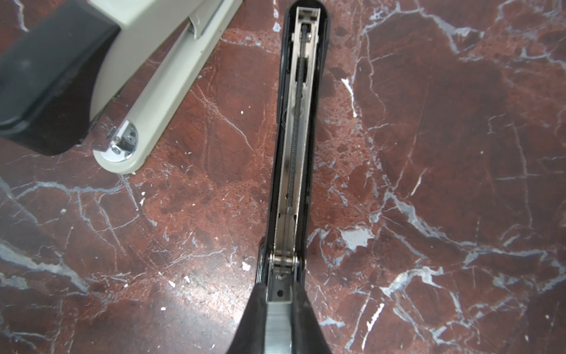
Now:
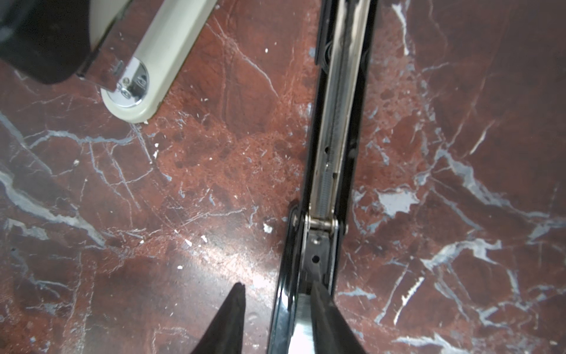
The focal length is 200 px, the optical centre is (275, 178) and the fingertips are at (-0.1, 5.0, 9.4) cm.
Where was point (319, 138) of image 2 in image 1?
[279, 184]
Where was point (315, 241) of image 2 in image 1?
[279, 277]
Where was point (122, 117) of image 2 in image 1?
[111, 170]
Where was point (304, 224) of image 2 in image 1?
[269, 261]
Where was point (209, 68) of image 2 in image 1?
[193, 126]
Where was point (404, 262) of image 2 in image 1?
[367, 291]
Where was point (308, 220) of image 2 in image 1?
[272, 258]
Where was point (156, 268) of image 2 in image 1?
[139, 311]
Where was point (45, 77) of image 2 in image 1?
[48, 152]
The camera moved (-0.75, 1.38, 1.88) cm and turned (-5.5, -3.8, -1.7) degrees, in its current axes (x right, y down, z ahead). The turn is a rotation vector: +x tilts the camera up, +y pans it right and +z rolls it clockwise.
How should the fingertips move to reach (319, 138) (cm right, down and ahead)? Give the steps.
In image 1: (279, 184)
Lens distortion: small, but non-square pixels can throw off triangulation
Depth by eye ~ 9.6 cm
Right of the camera = (x - centre x) * depth / focal length = (319 - 275) * 9.6 / 200 = 2.1 cm
Down from the camera = (y - centre y) * depth / focal length = (138 - 178) * 9.6 / 200 = -1.9 cm
Offset = (right, down, depth) - fingertips = (2.1, -1.9, 9.6) - (-0.1, 5.0, 9.4) = (2.2, -6.9, 0.2) cm
Between the fingers? no
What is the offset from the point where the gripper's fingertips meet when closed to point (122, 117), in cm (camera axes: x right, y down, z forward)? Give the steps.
In image 1: (111, 170)
Lens distortion: small, but non-square pixels can throw off triangulation
Depth by eye ~ 12.5 cm
Right of the camera ~ -9.6 cm
Down from the camera ~ -3.6 cm
Offset = (right, down, depth) - fingertips = (-9.6, -3.6, 12.5) - (-0.1, 5.0, 9.4) = (-9.5, -8.6, 3.1) cm
Between the fingers? no
